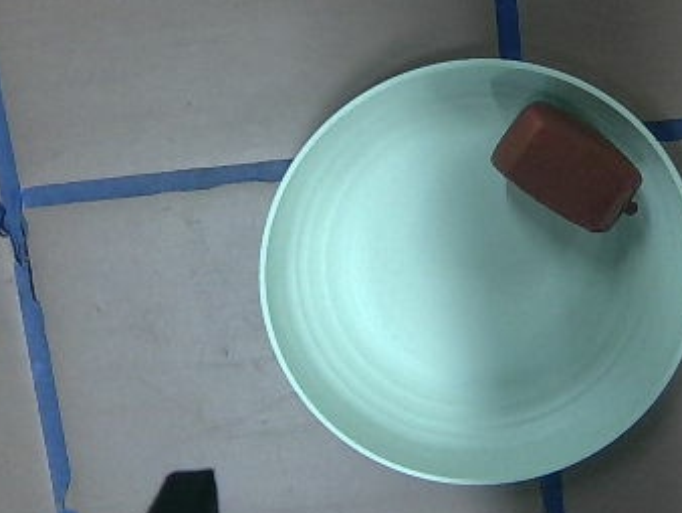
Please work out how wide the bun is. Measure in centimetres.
about 4.0 cm
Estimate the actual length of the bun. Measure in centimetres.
about 6.8 cm
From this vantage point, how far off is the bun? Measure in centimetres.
about 39.2 cm
